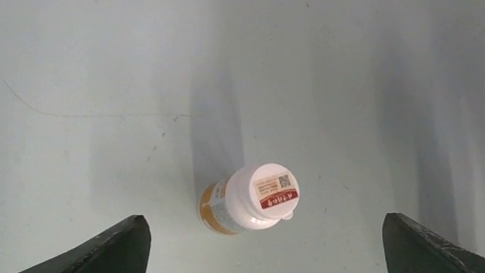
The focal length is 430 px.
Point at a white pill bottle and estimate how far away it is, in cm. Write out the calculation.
Location: (249, 201)
Opposite edges: (243, 168), (253, 229)
Apparent size = √((253 - 243)² + (229 - 168)²) = 62 px
Physical size ≈ 4.6 cm
Depth = focal length × physical size / apparent size = 430 × 4.6 / 62 = 31.9 cm
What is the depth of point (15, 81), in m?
0.338
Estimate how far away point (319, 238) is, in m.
0.434
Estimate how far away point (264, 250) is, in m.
0.405
